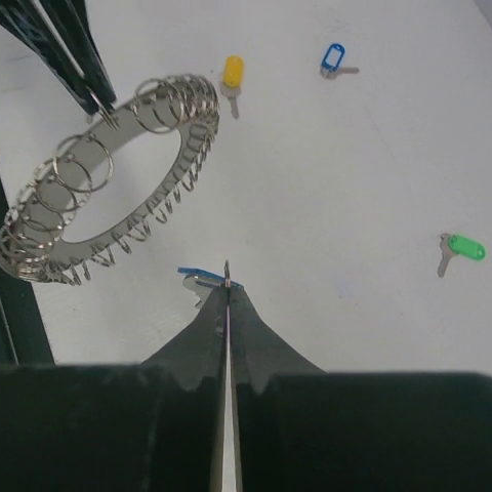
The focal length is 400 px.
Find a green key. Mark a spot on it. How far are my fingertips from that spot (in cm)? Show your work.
Where the fingertips would meet: at (228, 298), depth ≈ 14.9 cm
Green key: at (461, 245), depth ≈ 47.1 cm
Forward = object depth - fingertip depth = 47.1 - 14.9 = 32.2 cm
Right of the fingertips ≈ 27.4 cm
Down from the fingertips ≈ -2.4 cm
Distance = √(forward² + right² + down²) = √(32.2² + 27.4² + (-2.4)²) = 42.3 cm
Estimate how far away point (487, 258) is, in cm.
47.9
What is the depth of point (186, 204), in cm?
44.8
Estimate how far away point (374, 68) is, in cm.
53.6
